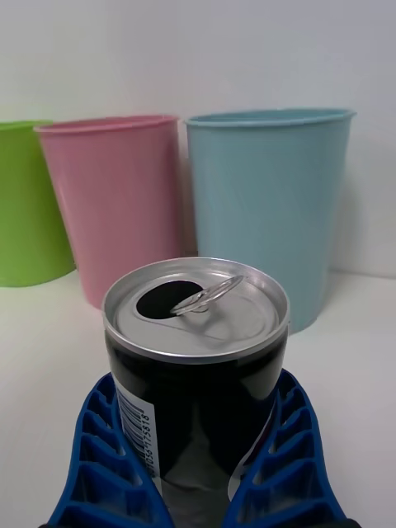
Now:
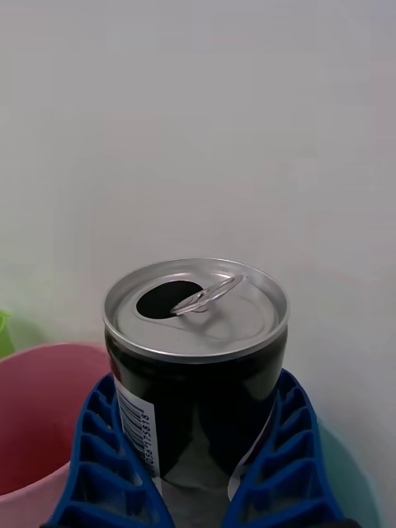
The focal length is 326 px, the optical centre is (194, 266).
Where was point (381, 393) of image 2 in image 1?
[347, 89]
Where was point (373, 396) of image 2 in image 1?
[342, 94]
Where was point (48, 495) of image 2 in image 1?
[141, 137]
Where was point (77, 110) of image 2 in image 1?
out of view
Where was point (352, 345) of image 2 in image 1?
[330, 54]
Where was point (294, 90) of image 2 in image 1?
out of view
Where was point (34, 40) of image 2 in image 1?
out of view
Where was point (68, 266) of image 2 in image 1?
[108, 56]
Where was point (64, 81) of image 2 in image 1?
out of view
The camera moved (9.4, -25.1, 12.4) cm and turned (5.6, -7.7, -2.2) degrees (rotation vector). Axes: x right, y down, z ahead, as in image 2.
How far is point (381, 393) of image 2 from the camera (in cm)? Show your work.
In image 1: (347, 89)
Lens distortion: small
With the camera's turn undone = (347, 89) rotated by (-5.6, 7.7, 2.2) degrees = (402, 124)
Parallax in y = 124 - 393 = -269 px
Pixels from centre = 124 - 266 = -142 px
Depth = (focal length · move down - pixels from centre · move ahead) / parallax = (326 · (-25.1) - (-142) · 12.4) / (-269) = (-8182.6 - (-1760.8)) / (-269) = -6421.8 / (-269) = 23.9 cm
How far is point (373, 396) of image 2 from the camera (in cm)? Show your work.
In image 1: (342, 94)
Lens distortion: small
With the camera's turn undone = (342, 94) rotated by (-5.6, 7.7, 2.2) degrees = (396, 129)
Parallax in y = 129 - 396 = -267 px
Pixels from centre = 129 - 266 = -137 px
Depth = (focal length · move down - pixels from centre · move ahead) / parallax = (326 · (-25.1) - (-137) · 12.4) / (-267) = (-8182.6 - (-1698.8)) / (-267) = -6483.8 / (-267) = 24.3 cm
